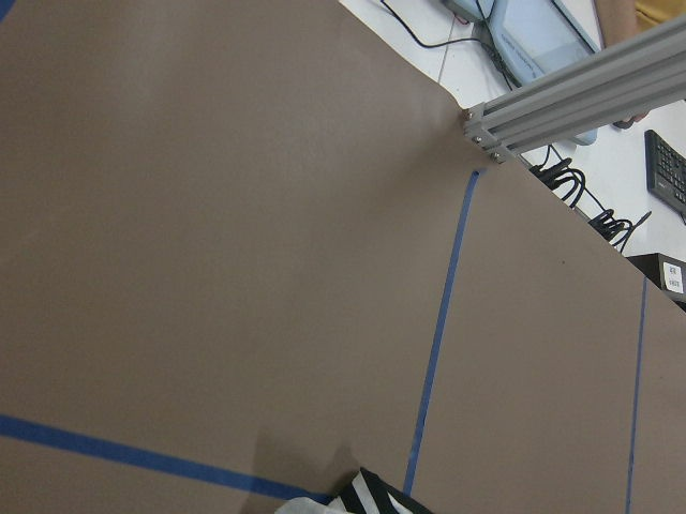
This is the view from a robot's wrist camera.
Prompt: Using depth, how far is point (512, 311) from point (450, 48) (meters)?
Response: Estimated: 0.396 meters.

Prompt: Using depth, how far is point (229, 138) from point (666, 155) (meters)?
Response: Estimated: 1.103 meters.

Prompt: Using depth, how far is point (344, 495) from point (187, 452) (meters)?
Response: Estimated: 0.130 meters.

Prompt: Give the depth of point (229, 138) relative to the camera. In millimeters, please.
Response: It's 359 millimeters away.

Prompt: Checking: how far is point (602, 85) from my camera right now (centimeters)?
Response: Point (602, 85) sits about 42.0 centimeters away.

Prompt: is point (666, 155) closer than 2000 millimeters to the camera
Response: Yes.

